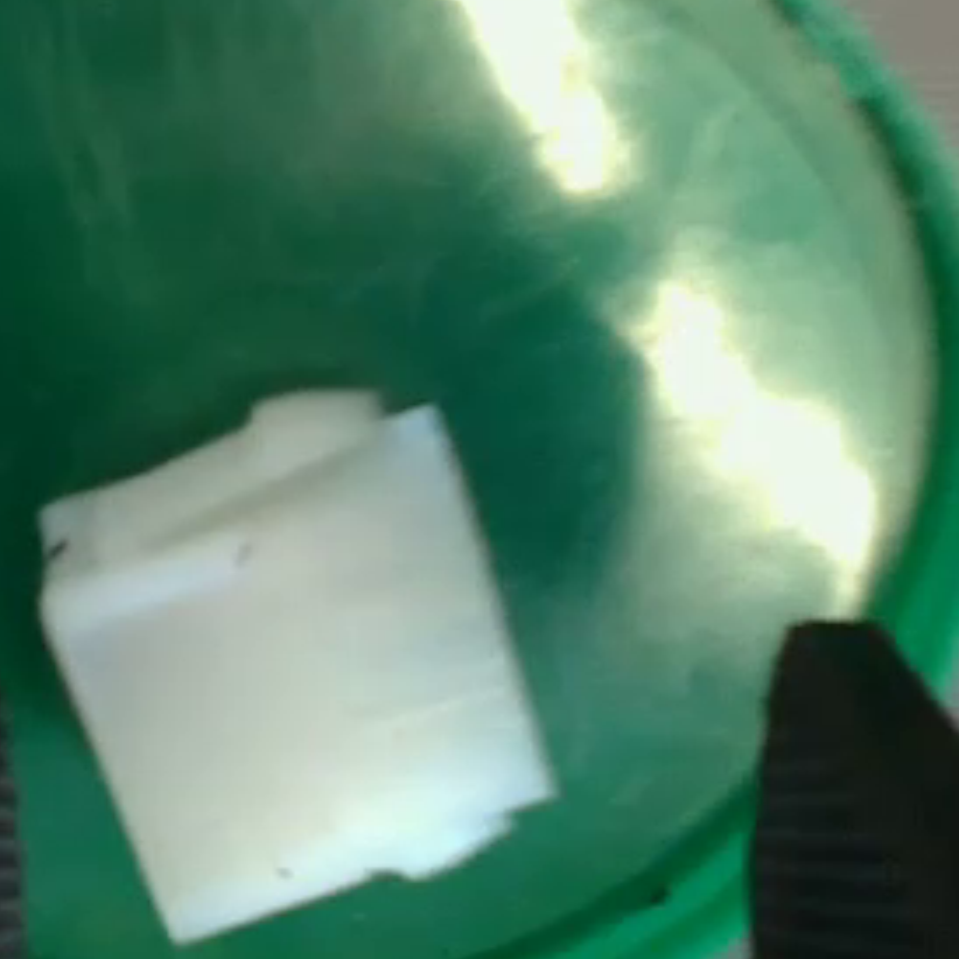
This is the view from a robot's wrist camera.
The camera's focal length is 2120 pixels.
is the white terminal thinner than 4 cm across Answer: yes
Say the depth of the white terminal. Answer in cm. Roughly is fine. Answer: That's 13 cm.
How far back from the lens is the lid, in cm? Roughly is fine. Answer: I'd say 12 cm.
